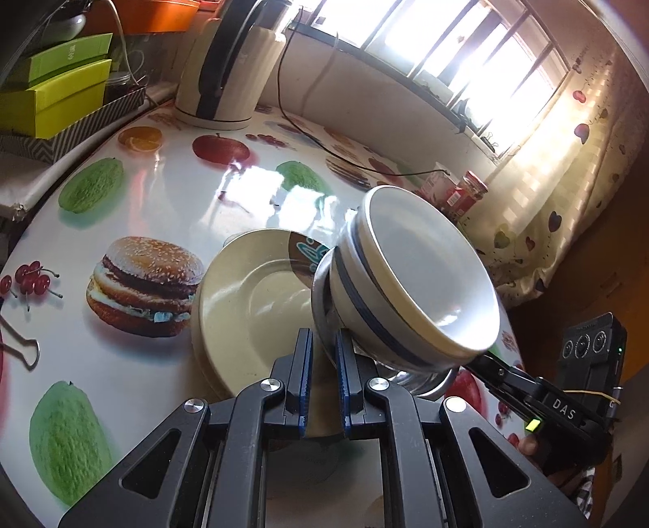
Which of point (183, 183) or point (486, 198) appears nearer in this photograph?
point (183, 183)

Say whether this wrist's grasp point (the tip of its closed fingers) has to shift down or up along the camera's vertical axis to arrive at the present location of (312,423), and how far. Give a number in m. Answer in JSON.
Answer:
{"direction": "down", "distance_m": 0.051}

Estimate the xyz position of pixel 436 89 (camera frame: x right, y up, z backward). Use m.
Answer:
(0.312, 0.501, -0.494)

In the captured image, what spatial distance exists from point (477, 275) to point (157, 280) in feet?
0.765

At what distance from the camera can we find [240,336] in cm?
14.0

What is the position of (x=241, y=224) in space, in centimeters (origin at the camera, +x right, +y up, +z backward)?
(-7.9, 4.6, -22.9)

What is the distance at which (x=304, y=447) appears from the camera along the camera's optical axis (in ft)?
0.454

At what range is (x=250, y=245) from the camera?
0.175 meters

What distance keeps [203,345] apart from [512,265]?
2.729 feet

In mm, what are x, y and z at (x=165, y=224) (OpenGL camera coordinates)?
(-138, 42, -185)

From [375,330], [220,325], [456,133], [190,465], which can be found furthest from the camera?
[456,133]

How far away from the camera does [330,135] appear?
1.689ft

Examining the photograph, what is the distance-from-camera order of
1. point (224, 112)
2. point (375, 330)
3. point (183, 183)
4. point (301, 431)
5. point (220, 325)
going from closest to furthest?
point (301, 431) → point (375, 330) → point (220, 325) → point (183, 183) → point (224, 112)

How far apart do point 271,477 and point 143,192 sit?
263 mm

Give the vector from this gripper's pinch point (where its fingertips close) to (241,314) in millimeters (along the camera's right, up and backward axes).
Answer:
(-51, 8, -19)

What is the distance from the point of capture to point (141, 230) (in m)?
0.170

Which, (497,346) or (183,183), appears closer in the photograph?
(183,183)

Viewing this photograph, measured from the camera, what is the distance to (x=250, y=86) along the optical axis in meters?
0.284

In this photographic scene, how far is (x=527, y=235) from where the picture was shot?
24.15 inches

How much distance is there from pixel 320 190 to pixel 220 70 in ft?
0.703

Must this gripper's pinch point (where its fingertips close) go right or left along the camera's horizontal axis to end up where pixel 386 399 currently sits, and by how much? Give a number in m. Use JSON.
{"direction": "right", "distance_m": 0.021}

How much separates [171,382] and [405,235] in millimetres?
176

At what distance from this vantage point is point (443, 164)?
0.629 meters

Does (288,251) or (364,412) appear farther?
(288,251)

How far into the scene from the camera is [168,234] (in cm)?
18.2

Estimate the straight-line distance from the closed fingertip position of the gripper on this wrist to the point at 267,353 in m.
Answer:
0.040

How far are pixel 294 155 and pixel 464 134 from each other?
53.0 cm
